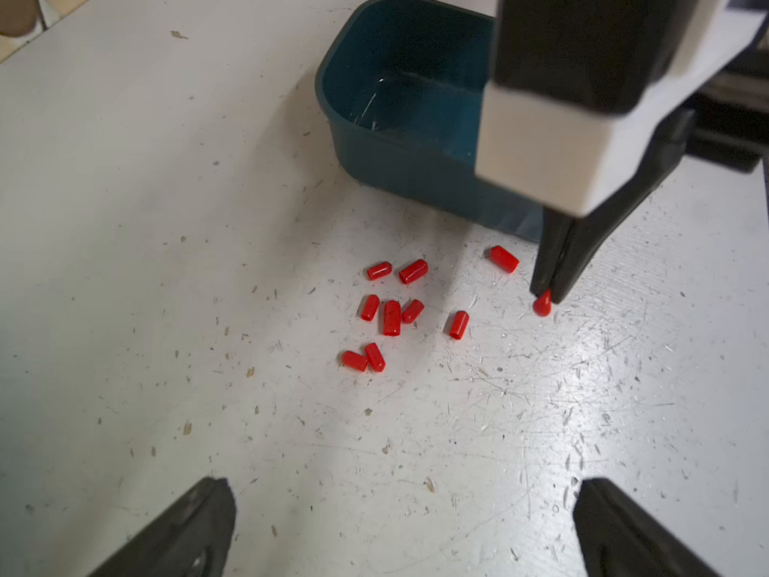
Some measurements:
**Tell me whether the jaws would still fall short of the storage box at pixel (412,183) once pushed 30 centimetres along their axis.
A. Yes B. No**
B

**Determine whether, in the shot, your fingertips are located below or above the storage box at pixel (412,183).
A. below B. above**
A

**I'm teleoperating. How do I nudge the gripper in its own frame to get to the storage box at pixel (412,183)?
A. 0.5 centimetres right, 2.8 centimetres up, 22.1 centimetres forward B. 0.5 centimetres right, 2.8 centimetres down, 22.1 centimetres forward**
A

